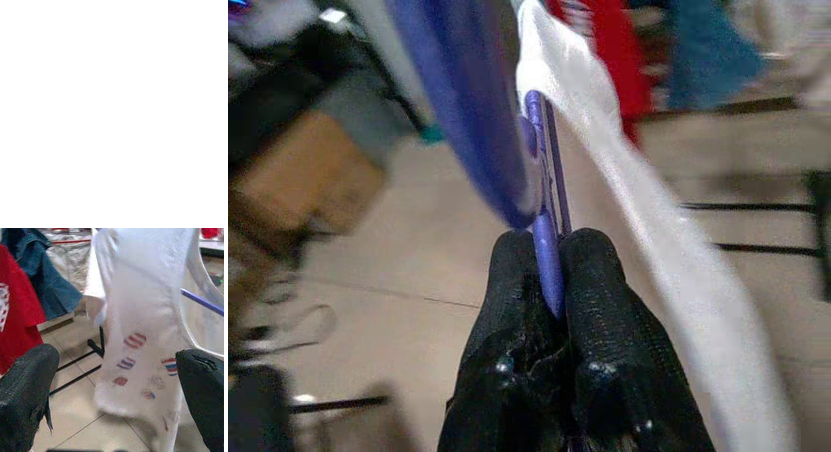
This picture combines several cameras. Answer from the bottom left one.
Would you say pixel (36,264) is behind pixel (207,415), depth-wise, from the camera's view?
yes

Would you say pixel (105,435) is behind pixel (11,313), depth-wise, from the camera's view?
yes

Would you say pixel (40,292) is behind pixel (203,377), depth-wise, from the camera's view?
yes

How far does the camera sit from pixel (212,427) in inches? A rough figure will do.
Roughly 3 inches.

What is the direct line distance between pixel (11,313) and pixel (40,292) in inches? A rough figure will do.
Roughly 5 inches.

